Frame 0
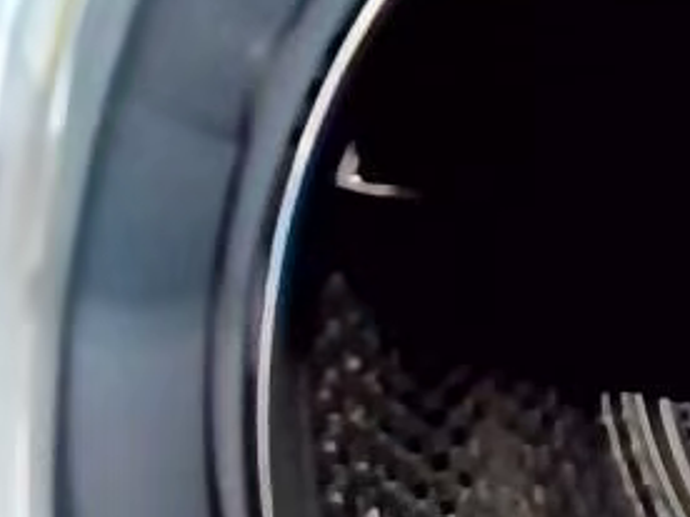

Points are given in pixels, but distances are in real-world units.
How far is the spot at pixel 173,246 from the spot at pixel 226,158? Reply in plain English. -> Approximately 23 mm.
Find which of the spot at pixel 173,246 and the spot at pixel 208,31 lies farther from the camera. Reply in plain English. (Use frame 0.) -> The spot at pixel 173,246, I'd say.
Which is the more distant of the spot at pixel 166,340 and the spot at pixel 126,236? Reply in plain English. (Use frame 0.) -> The spot at pixel 126,236 lies farther out.
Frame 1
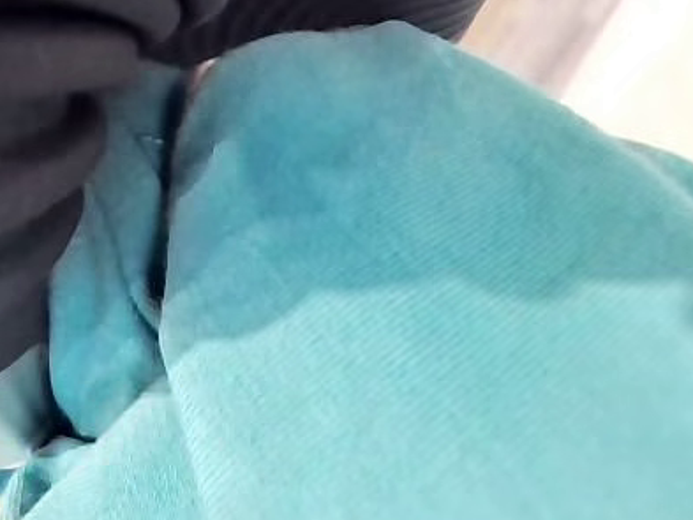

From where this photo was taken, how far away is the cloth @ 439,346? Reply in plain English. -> Around 73 mm.
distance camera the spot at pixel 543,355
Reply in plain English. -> 77 mm.
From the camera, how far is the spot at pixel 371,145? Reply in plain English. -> Looks like 73 mm.
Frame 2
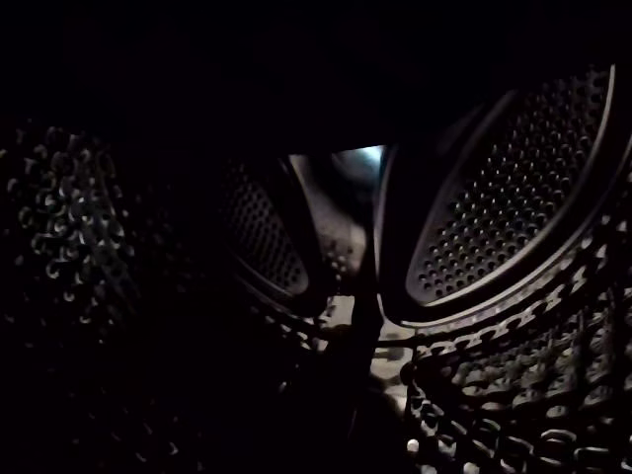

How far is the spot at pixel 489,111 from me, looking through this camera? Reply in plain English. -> The camera is 166 mm from the spot at pixel 489,111.
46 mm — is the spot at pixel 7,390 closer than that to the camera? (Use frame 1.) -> No
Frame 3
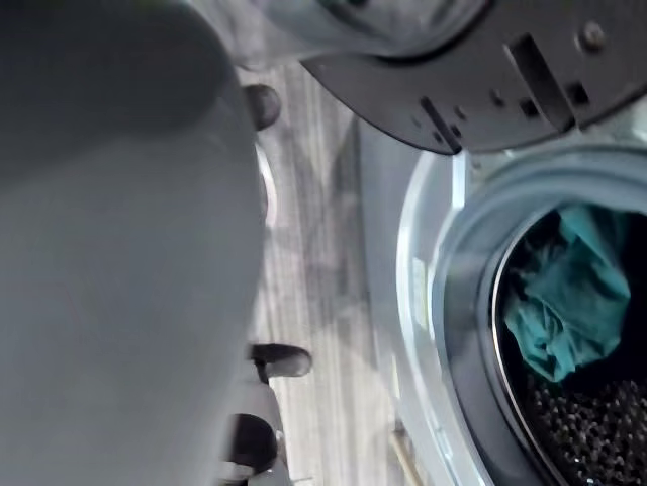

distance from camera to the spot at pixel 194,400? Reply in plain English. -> I'd estimate 68 mm.
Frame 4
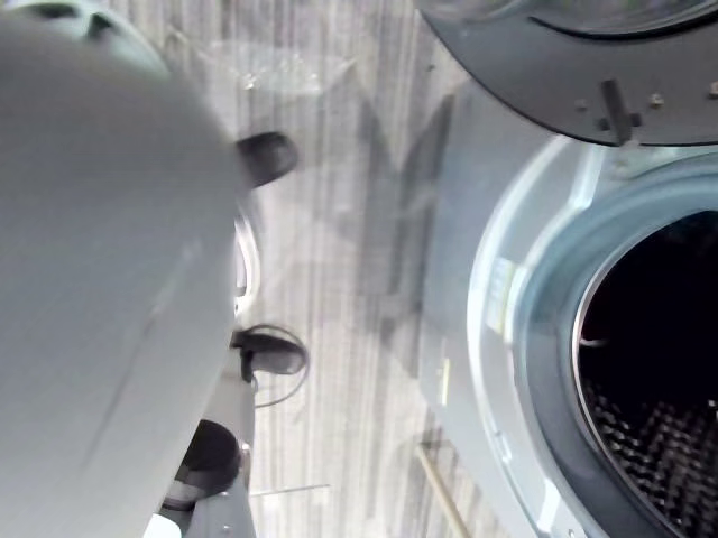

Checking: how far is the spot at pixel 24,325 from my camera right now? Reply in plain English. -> The depth is 65 mm.
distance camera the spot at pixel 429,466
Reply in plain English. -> Somewhere near 805 mm.
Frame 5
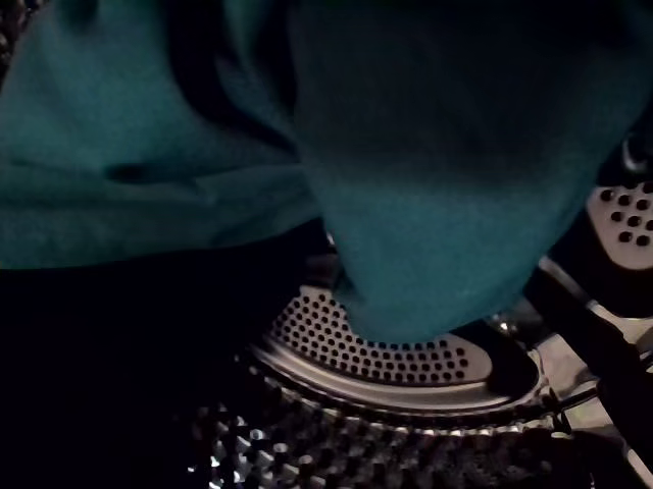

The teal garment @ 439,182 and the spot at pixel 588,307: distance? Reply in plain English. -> It's about 84 mm.
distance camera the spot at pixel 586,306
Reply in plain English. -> I'd say 100 mm.
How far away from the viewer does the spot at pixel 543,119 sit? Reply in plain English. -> The depth is 53 mm.
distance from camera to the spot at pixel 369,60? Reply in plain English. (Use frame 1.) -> Looks like 77 mm.
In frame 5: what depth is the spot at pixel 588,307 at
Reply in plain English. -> Estimated at 100 mm.
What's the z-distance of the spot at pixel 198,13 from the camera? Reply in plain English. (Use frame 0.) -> 114 mm or so.
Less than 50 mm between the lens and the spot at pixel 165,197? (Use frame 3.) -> No
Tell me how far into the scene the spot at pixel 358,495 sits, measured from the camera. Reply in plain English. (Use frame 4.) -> Around 793 mm.
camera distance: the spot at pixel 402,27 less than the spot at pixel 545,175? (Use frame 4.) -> No
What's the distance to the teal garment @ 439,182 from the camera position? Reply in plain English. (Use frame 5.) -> It's roughly 55 mm from the lens.
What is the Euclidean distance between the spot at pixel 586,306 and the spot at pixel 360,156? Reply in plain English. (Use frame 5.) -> My estimate is 95 mm.
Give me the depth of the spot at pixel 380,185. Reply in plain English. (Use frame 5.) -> It's about 57 mm away.
